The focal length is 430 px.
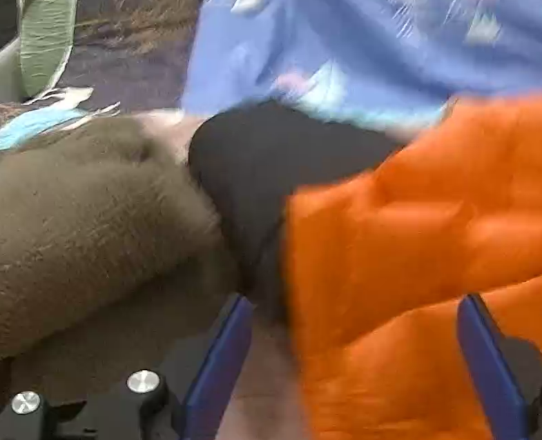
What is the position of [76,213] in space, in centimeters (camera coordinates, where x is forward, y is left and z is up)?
(25.2, 12.5, 0.2)

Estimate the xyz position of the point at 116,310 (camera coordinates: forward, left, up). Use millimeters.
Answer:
(286, 112, -65)

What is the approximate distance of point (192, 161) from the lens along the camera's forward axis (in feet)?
1.27

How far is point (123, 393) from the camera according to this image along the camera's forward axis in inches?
2.98

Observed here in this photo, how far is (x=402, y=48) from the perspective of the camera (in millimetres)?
874

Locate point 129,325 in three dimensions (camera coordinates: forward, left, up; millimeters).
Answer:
(291, 105, -76)

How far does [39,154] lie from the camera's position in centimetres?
36.2

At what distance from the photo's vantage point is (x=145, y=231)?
264mm

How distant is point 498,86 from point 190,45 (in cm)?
76.1

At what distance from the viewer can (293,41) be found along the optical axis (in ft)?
3.13

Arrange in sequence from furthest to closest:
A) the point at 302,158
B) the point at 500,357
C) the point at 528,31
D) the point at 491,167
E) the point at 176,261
the point at 528,31
the point at 302,158
the point at 176,261
the point at 491,167
the point at 500,357

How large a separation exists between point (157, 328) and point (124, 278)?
0.06 meters

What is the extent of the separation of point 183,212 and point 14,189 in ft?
0.52

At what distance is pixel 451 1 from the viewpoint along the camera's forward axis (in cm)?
83.6

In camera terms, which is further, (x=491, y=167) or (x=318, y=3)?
(x=318, y=3)

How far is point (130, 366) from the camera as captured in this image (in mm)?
291

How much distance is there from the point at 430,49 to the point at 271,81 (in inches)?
14.88

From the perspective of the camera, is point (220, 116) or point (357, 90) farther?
point (357, 90)

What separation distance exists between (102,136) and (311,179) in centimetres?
21.3

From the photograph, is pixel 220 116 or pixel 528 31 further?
pixel 528 31

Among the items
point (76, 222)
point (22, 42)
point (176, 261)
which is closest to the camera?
point (76, 222)

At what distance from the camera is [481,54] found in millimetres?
843

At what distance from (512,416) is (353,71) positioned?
0.95m
